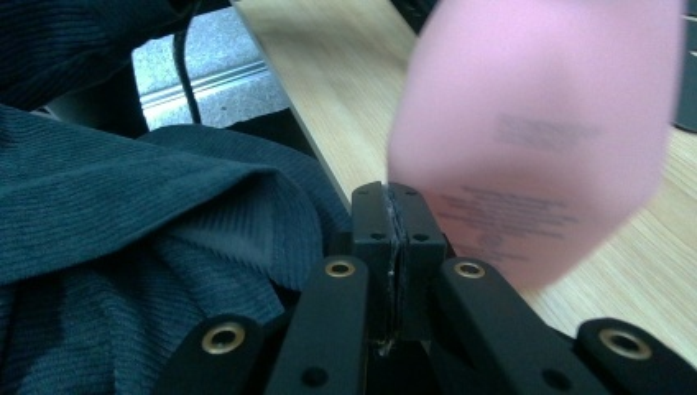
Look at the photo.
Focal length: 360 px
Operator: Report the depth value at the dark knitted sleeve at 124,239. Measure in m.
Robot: 0.143 m
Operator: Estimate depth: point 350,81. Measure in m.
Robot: 0.223 m
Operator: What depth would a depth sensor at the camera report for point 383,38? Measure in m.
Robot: 0.246 m
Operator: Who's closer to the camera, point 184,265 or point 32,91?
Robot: Point 184,265
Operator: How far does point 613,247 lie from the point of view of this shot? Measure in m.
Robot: 0.149 m
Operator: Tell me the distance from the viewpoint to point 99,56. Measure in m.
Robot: 0.232 m
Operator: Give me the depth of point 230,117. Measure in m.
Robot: 1.113 m
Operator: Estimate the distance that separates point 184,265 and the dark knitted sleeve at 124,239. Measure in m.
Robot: 0.031 m
